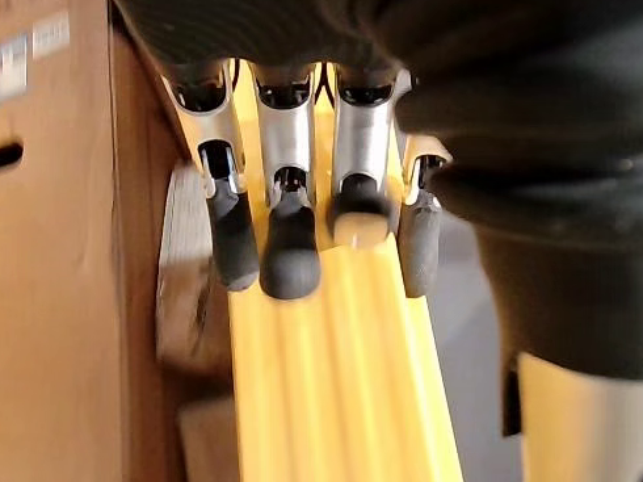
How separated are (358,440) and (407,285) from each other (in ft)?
0.17

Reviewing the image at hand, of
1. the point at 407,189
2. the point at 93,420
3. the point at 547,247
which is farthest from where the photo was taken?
the point at 93,420

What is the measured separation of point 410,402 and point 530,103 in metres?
0.10

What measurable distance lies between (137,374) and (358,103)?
0.872 feet

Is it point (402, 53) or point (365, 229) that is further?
point (365, 229)

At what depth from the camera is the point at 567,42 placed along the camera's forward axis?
0.146 feet

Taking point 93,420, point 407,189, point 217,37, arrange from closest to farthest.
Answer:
point 217,37 → point 407,189 → point 93,420

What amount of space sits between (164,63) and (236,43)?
19mm

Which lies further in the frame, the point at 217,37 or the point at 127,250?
the point at 127,250

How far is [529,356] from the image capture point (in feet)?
0.20

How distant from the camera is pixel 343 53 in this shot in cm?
7.6

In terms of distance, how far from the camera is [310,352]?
0.444 ft

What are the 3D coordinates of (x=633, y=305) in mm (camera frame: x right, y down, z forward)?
(39, 8, 49)

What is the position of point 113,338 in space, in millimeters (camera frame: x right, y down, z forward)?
(-150, 70, 294)

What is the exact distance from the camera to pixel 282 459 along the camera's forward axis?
0.423 ft

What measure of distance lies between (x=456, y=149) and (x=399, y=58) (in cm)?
1.7

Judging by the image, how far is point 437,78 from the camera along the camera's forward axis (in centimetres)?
5.8

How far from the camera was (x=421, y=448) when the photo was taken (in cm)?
11.9

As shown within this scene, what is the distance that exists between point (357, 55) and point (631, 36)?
0.05 metres

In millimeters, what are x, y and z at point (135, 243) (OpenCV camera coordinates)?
(-144, 2, 315)

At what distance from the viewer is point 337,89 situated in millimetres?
109

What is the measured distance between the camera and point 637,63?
4.3 centimetres

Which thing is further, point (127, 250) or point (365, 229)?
point (127, 250)
